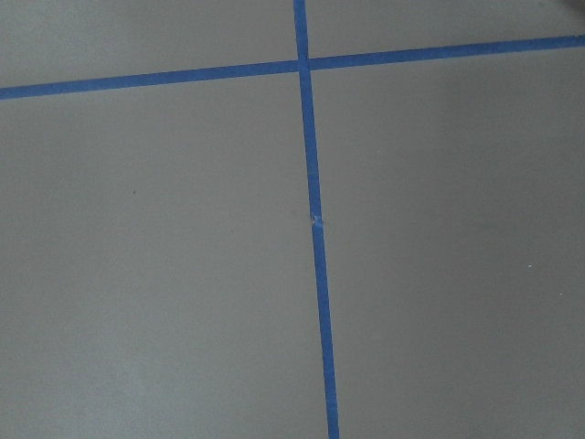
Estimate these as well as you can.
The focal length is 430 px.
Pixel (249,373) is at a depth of 387 millimetres.
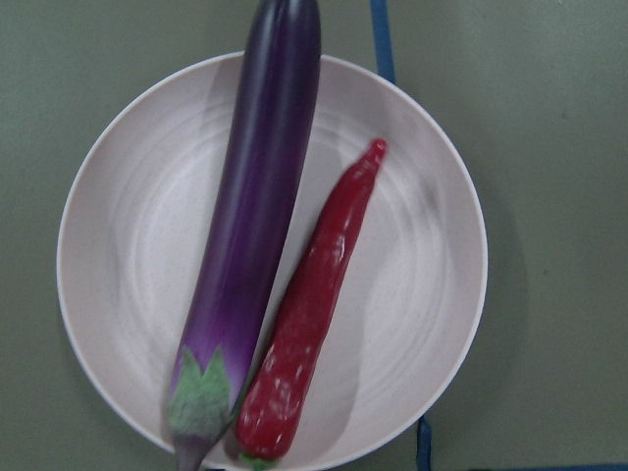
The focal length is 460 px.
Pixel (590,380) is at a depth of 238 millimetres.
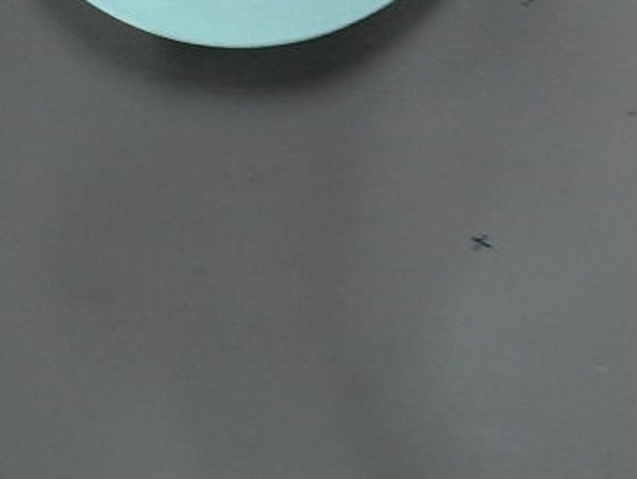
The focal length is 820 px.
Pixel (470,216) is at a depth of 363 millimetres.
